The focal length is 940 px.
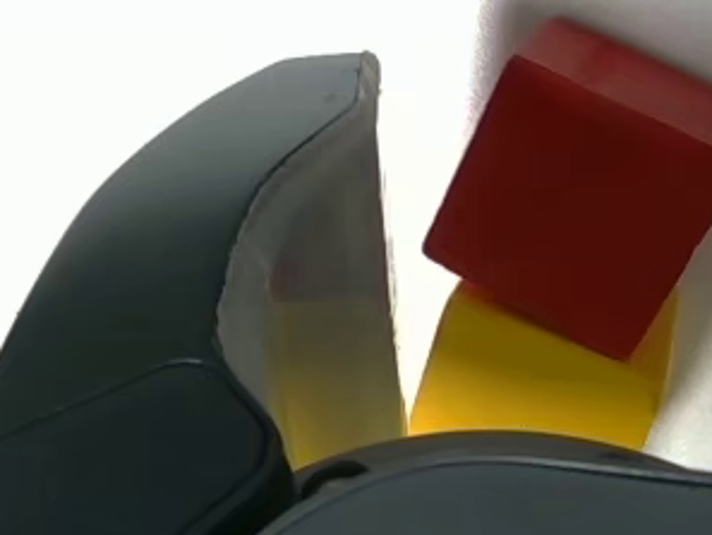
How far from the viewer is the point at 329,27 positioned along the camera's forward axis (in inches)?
7.73

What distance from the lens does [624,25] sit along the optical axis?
17.4cm

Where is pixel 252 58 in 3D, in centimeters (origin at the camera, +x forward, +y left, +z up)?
(20.6, 2.3, 4.7)

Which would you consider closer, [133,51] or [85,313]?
[85,313]

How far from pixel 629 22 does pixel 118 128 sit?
0.12 metres

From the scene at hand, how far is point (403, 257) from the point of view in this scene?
0.700 feet

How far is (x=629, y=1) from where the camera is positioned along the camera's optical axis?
0.563 feet

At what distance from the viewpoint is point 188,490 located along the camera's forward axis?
67 millimetres

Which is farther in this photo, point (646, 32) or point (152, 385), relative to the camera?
point (646, 32)

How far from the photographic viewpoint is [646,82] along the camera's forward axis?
6.08 inches

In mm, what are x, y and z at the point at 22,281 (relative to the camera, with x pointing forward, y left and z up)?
(260, 91, -4)

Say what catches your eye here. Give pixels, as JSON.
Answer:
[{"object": "red cube", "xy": [583, 185]}]

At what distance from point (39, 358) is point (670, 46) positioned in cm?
13.6

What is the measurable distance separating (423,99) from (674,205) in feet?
0.23

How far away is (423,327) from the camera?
218 mm

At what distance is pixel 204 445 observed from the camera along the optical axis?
2.74 inches
